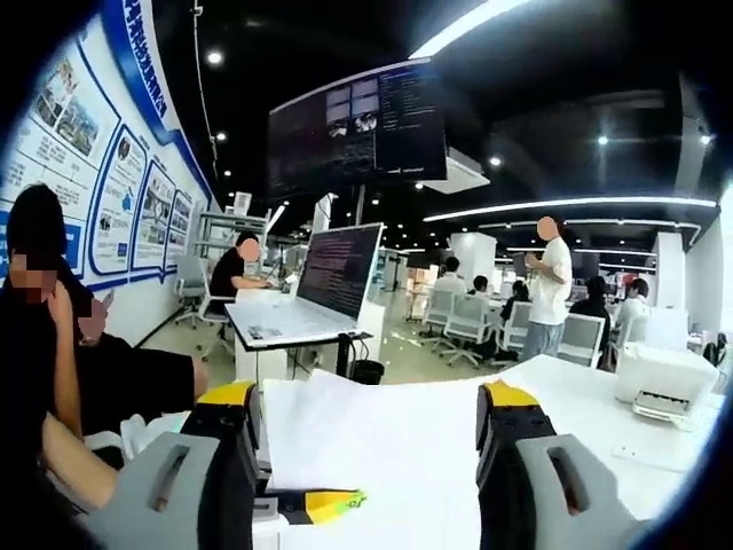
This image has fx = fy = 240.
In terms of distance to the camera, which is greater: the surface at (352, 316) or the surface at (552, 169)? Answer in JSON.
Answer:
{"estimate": "surface at (552, 169)"}
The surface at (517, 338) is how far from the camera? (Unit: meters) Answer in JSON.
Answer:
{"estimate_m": 2.22}
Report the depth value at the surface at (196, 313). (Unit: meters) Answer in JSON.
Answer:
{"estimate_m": 2.82}
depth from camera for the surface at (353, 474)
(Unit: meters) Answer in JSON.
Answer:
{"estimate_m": 0.14}
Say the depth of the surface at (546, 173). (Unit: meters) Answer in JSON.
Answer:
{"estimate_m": 2.65}
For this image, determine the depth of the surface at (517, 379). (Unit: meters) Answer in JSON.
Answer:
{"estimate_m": 0.59}
